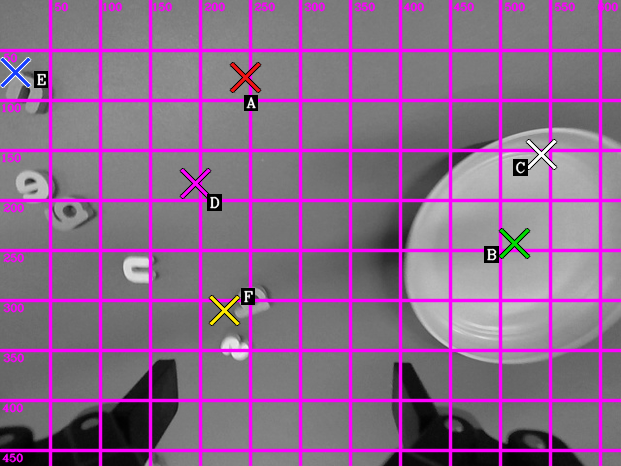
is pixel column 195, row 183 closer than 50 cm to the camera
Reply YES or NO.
YES
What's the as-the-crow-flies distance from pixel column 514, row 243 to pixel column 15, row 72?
40.6 cm
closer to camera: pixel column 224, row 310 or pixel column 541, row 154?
pixel column 541, row 154
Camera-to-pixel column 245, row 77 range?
27.7 cm
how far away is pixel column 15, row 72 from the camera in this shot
26.9 cm
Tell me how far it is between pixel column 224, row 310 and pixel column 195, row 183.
11.7 cm
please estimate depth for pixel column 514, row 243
31.3 cm
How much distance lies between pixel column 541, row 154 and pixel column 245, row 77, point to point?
23.4 cm
